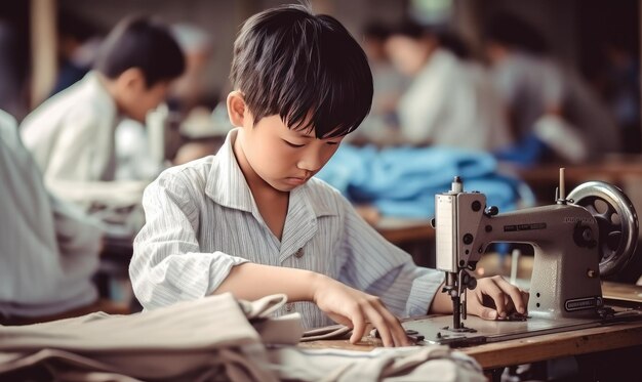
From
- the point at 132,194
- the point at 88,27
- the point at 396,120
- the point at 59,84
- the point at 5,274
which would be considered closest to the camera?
the point at 5,274

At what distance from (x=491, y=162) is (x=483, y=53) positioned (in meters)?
5.76

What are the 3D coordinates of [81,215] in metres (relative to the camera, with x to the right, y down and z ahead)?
(-0.81, 0.08, 3.44)

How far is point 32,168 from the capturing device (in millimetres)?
3180

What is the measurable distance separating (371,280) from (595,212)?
18.8 inches

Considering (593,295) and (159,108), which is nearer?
(593,295)

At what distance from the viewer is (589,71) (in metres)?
11.2

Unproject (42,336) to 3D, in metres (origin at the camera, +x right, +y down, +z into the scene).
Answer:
(-0.38, 0.20, 1.37)

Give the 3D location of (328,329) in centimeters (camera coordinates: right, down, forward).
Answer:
(1, 24, 179)

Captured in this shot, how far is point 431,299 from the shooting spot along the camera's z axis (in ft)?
6.72

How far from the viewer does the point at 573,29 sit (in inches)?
444

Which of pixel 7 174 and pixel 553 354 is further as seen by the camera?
pixel 7 174

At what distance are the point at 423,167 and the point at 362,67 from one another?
2096mm

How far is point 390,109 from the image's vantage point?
8953mm

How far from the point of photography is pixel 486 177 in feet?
12.8

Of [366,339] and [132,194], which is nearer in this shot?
[366,339]

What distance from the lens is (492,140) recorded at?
729 cm

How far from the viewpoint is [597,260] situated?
2.03 meters

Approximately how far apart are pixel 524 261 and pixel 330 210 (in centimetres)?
134

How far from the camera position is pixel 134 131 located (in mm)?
5648

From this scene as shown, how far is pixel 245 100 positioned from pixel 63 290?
5.47 feet

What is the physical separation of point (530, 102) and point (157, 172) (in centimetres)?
522

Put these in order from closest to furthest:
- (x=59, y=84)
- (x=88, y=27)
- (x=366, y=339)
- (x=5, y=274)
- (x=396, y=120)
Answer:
(x=366, y=339), (x=5, y=274), (x=59, y=84), (x=396, y=120), (x=88, y=27)
